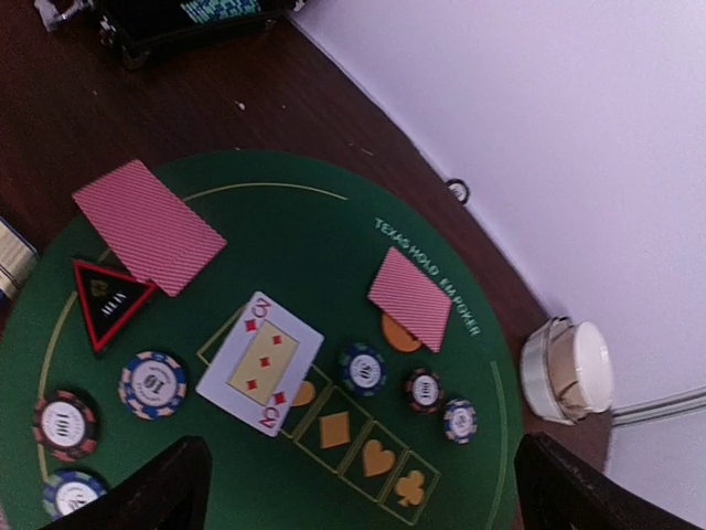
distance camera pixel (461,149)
The depth is 0.469m.
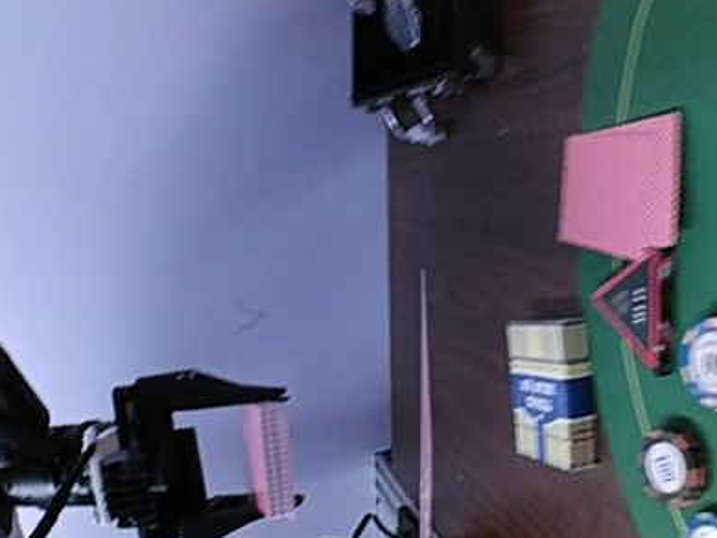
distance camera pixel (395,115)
The depth is 0.609m.
